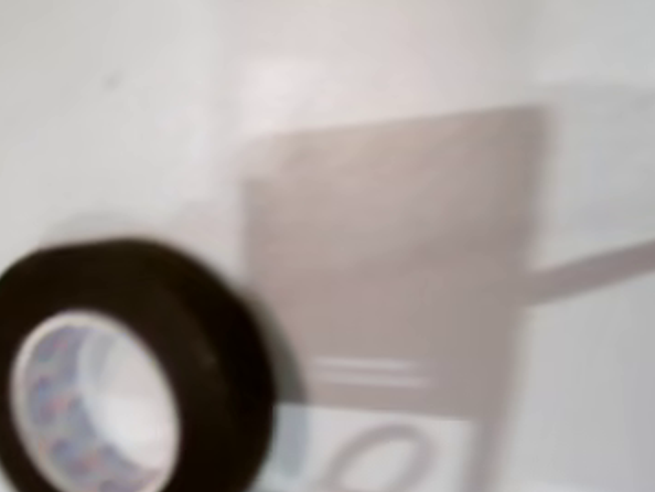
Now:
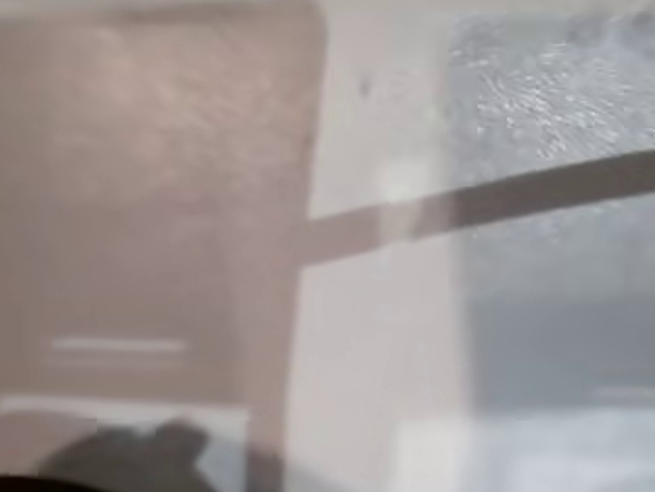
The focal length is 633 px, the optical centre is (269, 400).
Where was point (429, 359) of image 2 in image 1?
out of view
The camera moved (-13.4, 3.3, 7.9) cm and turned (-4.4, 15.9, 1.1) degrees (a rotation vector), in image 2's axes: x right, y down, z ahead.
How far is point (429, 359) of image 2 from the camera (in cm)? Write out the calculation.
Match in image 1: out of view, so can't triangulate
Depth ≈ 8.0 cm
